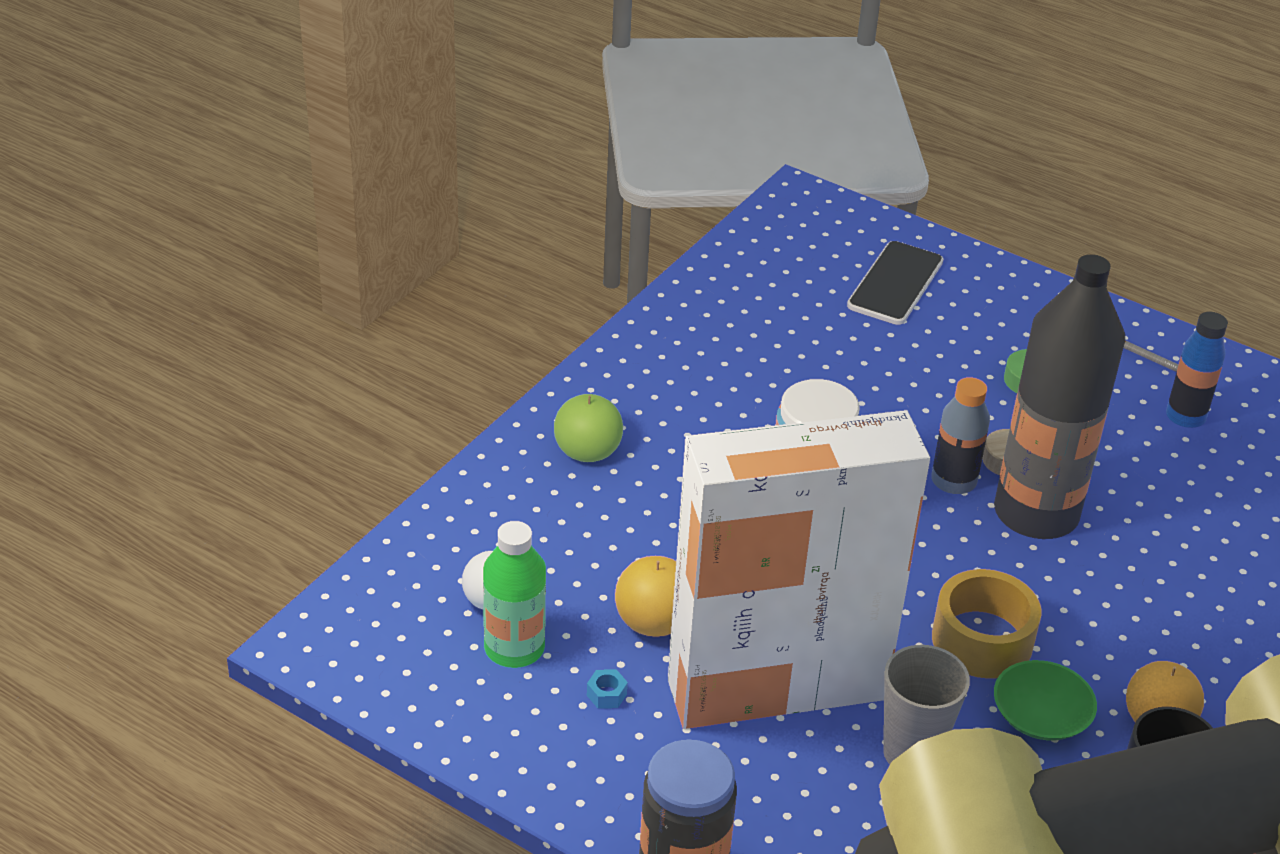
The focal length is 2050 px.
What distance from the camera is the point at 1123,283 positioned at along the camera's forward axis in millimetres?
3492

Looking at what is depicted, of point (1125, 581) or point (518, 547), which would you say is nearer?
point (518, 547)

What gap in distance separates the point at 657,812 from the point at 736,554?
0.226 m

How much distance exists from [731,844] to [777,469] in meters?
0.337

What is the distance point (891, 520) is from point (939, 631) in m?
0.233

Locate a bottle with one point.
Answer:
(1061,406)

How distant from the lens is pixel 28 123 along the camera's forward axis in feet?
12.211

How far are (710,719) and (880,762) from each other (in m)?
0.157

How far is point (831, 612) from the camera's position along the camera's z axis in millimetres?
1787

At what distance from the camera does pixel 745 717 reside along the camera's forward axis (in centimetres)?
185.6

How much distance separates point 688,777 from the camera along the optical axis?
1.635m

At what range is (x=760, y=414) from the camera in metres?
2.182

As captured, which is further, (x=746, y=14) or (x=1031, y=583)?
(x=746, y=14)

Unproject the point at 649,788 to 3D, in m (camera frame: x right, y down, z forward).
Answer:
(0.008, 0.289, 1.638)

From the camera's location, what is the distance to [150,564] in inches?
113.96

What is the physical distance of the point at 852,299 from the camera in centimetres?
232.7

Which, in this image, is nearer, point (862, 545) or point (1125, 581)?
point (862, 545)

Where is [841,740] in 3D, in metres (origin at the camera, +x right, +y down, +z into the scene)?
(0.182, 0.283, 1.847)
